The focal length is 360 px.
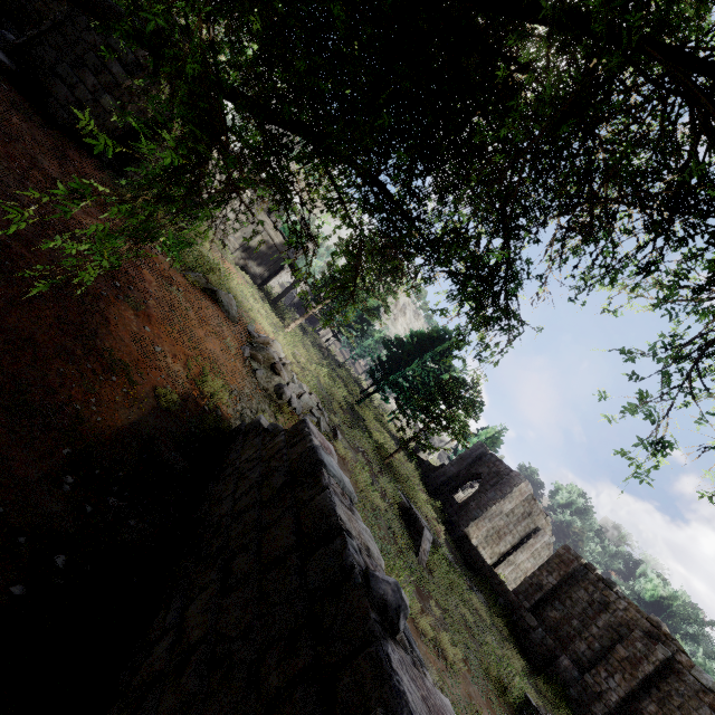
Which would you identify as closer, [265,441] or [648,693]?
[265,441]

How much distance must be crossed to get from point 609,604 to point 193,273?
2474 centimetres

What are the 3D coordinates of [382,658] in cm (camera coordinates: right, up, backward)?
(15, -174, -207)

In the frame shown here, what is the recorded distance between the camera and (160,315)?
27.8 ft

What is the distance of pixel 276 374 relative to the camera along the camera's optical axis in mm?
13094

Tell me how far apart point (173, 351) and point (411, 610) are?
9.62 meters

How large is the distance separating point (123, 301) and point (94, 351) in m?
2.00

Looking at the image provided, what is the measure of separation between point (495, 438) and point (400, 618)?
46277 millimetres

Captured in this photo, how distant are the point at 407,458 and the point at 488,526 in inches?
299

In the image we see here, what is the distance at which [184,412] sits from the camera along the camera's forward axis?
7.20 meters

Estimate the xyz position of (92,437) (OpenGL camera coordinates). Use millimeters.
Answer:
(-3662, -1102, -4934)

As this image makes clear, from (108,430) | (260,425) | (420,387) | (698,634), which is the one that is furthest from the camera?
(698,634)

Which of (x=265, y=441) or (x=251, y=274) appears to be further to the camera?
(x=251, y=274)

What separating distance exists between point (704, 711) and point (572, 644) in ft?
15.7

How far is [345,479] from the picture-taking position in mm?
4895

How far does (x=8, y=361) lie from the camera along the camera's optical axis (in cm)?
445

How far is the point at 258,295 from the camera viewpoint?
2380 centimetres

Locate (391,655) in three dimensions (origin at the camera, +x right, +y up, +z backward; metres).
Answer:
(0.20, -1.75, -2.10)

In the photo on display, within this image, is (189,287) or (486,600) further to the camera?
(486,600)

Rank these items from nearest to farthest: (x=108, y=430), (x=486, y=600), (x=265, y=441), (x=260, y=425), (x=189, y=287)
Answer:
(x=108, y=430), (x=265, y=441), (x=260, y=425), (x=189, y=287), (x=486, y=600)

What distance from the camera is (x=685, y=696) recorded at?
14.4 m

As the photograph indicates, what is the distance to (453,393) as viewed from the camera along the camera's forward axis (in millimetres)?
20828

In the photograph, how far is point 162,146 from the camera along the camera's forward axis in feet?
46.9
